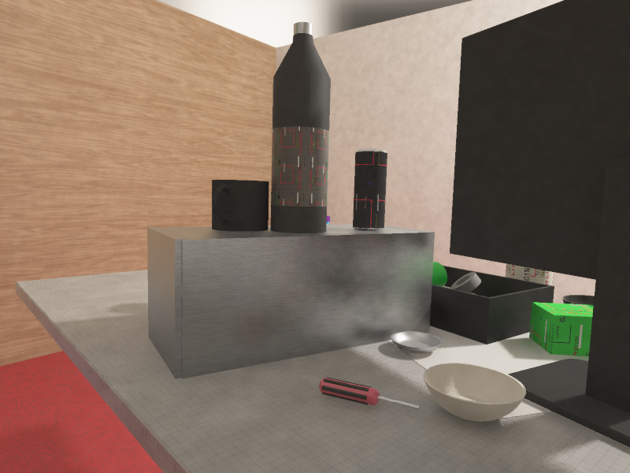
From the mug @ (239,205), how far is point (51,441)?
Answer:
74.3 inches
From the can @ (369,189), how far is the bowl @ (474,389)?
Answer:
13.4 inches
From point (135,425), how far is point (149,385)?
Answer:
2.8 inches
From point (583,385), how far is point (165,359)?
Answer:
20.9 inches
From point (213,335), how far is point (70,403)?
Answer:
85.6 inches
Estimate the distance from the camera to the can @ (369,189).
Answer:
28.5 inches
